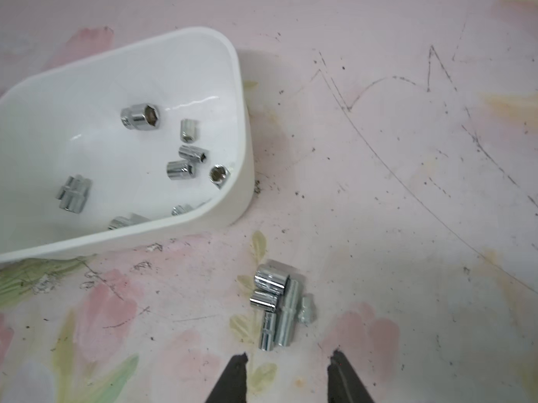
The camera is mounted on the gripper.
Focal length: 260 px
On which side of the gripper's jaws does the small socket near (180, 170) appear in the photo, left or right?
left
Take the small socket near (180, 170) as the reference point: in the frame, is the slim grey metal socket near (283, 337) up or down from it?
down
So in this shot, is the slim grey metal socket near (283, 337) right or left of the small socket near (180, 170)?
right
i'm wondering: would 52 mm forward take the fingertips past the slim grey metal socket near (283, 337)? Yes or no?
no
